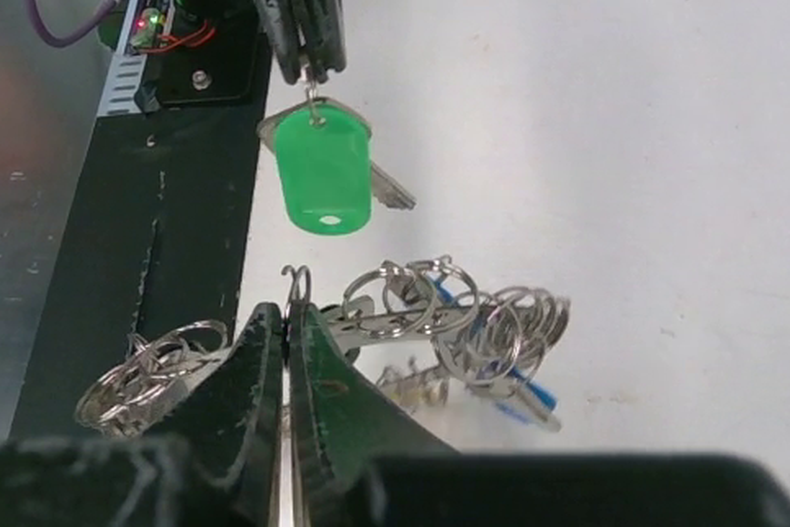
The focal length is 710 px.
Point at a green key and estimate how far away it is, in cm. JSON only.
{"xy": [319, 139], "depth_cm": 16.0}
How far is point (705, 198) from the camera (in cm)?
38.1
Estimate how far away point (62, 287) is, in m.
0.45
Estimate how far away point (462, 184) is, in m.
0.42
